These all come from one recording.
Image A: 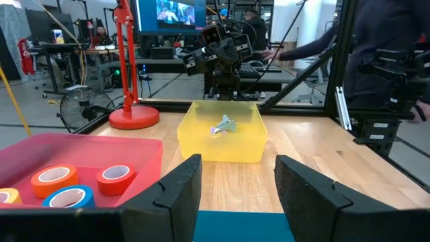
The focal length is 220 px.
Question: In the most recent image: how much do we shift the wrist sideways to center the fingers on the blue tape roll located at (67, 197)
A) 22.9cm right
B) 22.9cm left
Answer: B) 22.9cm left

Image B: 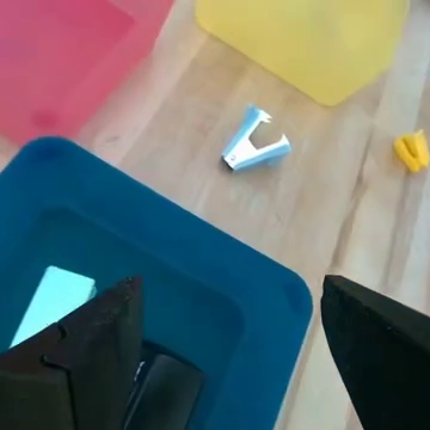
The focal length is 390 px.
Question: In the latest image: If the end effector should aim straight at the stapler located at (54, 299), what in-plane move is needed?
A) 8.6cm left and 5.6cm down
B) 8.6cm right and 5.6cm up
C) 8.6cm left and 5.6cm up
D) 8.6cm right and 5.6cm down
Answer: A) 8.6cm left and 5.6cm down

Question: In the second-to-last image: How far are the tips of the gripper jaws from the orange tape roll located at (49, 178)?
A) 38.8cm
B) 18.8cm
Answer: A) 38.8cm

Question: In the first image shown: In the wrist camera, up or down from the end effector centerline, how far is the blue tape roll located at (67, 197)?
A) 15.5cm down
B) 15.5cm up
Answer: A) 15.5cm down

